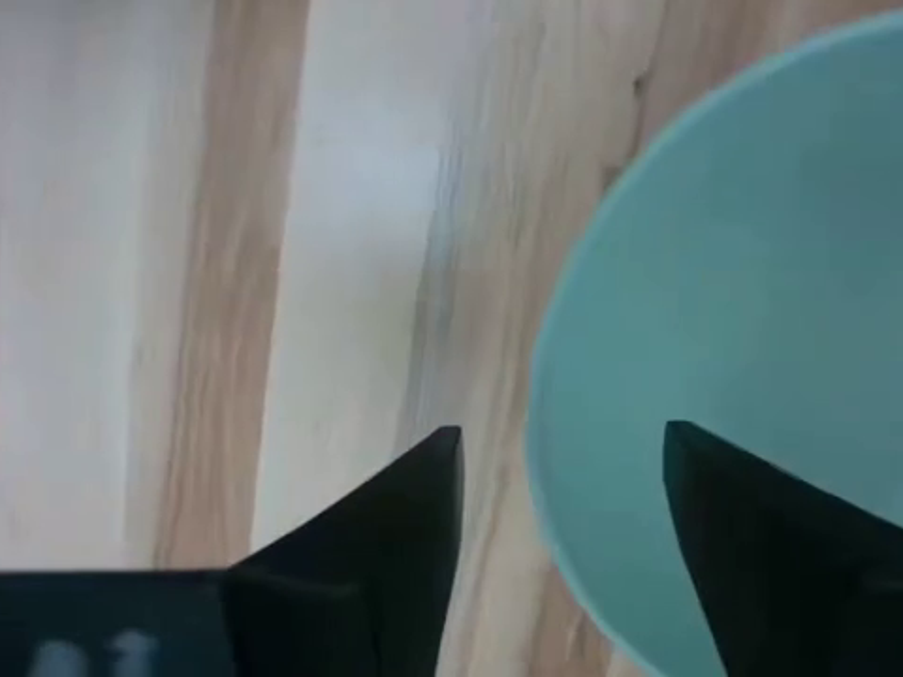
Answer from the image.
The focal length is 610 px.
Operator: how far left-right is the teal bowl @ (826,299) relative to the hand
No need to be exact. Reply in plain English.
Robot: The arm's lateral step to align the jaws with the teal bowl is 9 cm right.
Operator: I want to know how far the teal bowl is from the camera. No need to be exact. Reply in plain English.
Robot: The camera is separated from the teal bowl by 18 cm.
